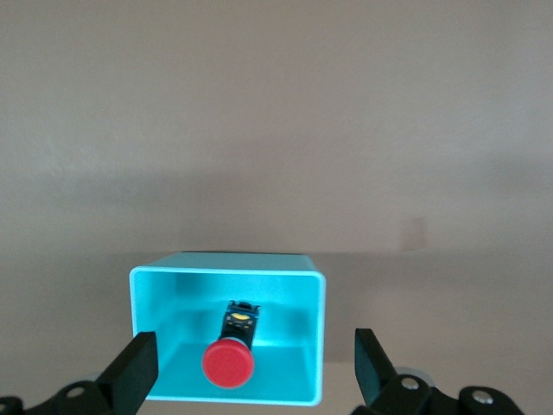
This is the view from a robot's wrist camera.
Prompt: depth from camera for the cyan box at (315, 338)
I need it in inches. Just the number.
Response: 10.1

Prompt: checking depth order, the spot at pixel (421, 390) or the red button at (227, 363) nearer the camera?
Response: spot at pixel (421, 390)

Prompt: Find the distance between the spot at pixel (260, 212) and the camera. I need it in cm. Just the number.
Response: 30.5

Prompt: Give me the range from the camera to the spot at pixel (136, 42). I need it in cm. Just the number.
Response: 28.8

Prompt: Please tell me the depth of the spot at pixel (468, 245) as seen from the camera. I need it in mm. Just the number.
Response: 302

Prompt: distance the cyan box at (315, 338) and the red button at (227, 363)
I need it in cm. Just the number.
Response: 6.9

